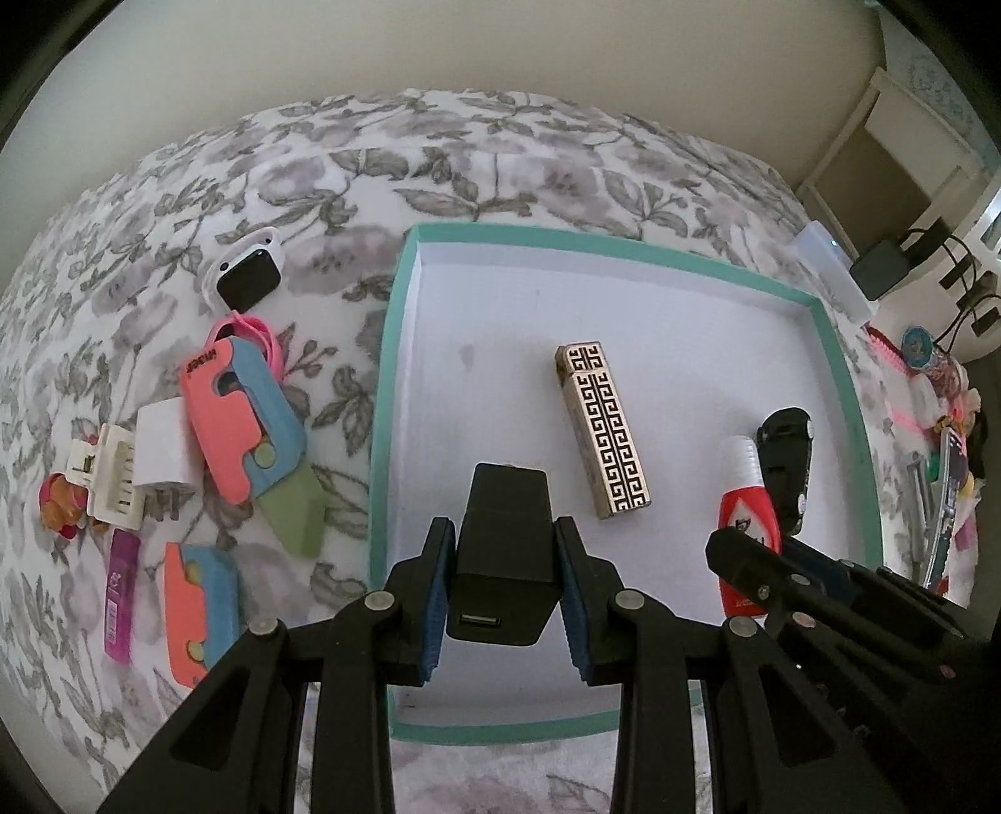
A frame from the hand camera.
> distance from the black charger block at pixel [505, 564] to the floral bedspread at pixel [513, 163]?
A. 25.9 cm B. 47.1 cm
A.
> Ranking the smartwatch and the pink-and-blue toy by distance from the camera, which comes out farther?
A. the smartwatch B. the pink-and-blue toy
A.
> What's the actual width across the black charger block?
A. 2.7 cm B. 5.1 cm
A.
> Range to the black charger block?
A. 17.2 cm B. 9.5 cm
B.
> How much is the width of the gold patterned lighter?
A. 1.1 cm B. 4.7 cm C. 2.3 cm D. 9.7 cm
C.
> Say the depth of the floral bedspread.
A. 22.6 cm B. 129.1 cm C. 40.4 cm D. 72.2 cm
A.
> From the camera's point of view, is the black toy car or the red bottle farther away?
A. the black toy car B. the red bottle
A.
